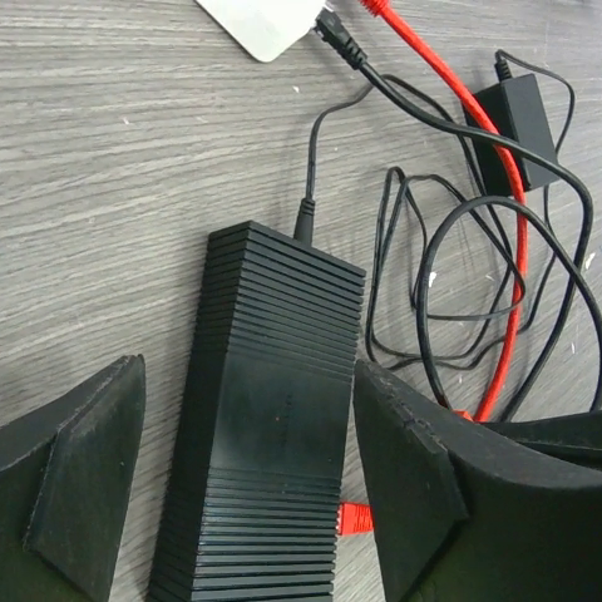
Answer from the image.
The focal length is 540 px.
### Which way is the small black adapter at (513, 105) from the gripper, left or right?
right

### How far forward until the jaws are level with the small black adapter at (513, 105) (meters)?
0.227

